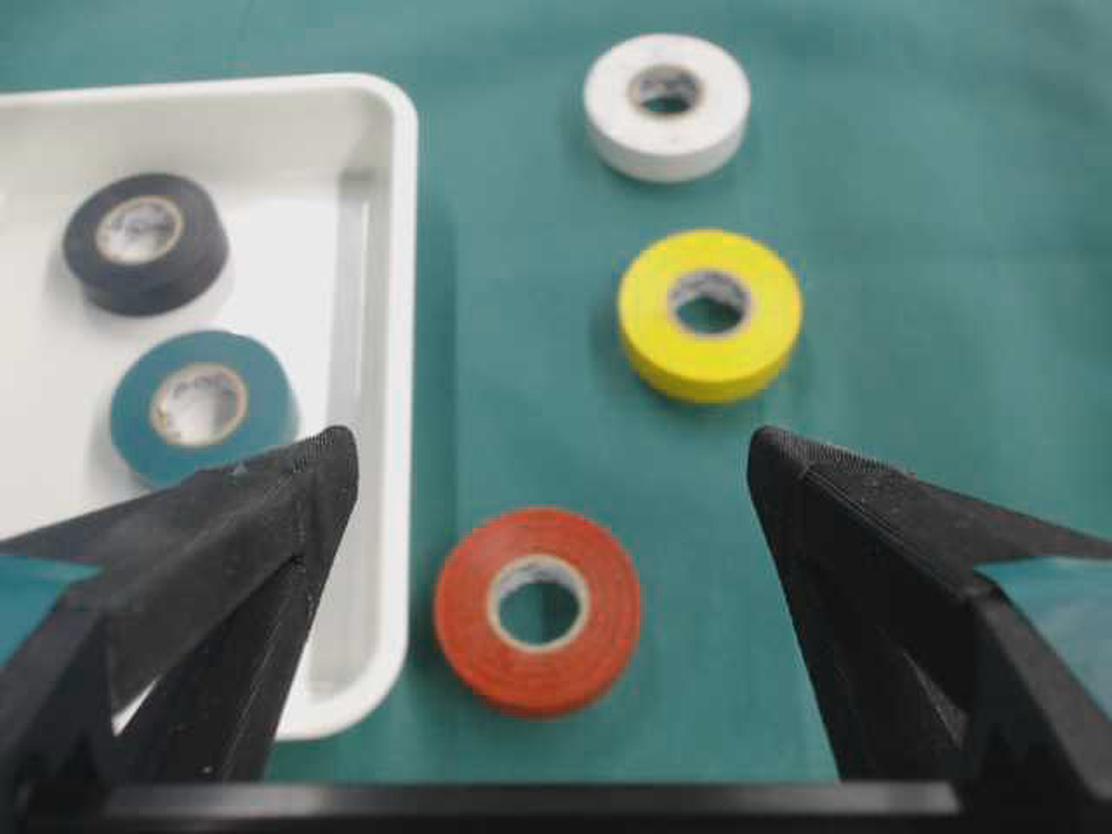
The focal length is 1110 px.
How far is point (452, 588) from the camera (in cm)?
39.8
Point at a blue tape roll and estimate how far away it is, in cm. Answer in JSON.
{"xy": [221, 360], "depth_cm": 44.8}
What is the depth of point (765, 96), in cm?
53.5
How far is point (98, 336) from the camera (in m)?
0.48
